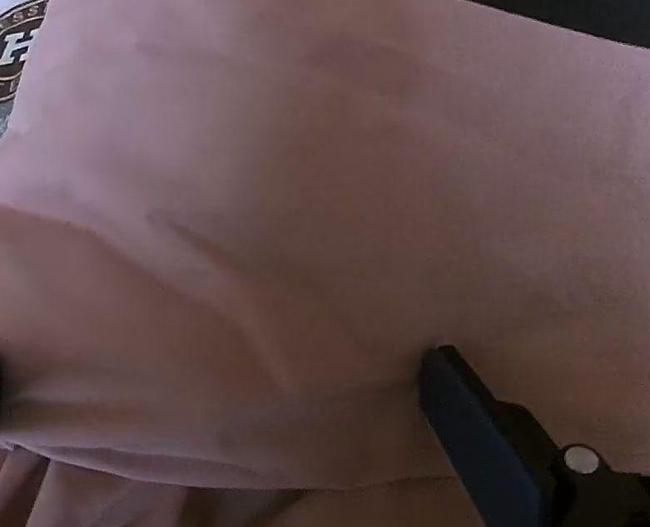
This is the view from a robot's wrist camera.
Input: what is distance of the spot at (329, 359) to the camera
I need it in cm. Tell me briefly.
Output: 10.3 centimeters or so.
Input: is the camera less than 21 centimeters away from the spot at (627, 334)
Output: Yes.
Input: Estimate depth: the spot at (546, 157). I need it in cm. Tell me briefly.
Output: Close to 10.7 centimeters.
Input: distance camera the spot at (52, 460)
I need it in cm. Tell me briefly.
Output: About 9.5 centimeters from the camera.
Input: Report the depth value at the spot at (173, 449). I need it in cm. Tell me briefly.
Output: Depth: 9.7 centimeters.
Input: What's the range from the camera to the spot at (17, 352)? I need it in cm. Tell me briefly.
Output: 9.5 centimeters or so.
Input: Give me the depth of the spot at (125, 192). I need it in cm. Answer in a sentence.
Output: It's 10.2 centimeters away.
